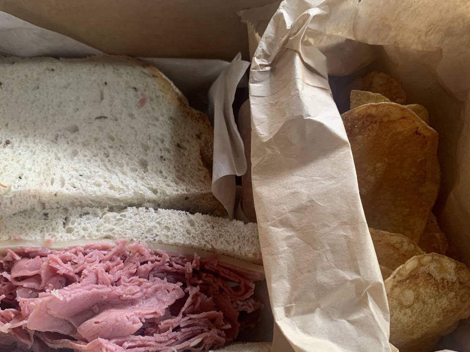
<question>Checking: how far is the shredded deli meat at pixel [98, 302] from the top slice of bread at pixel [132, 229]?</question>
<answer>About 0.03 m</answer>
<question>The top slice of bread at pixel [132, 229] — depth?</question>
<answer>About 0.25 m</answer>
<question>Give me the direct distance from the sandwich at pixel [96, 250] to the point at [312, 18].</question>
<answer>About 0.13 m</answer>
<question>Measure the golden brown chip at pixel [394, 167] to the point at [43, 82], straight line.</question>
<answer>About 0.16 m</answer>
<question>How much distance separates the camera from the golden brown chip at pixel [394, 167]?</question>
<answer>About 0.25 m</answer>
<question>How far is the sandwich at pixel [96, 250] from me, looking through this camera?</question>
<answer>About 0.24 m</answer>
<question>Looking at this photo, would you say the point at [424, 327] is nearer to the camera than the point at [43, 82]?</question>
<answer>Yes</answer>
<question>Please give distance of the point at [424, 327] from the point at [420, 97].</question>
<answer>About 0.11 m</answer>
